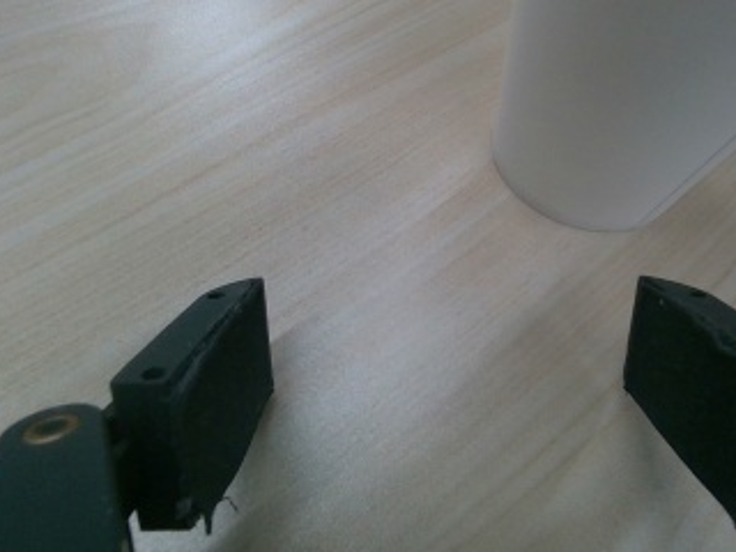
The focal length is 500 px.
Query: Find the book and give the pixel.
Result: Not in this picture.
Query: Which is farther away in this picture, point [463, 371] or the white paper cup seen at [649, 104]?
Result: point [463, 371]
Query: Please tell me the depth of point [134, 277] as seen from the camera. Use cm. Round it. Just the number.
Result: 12
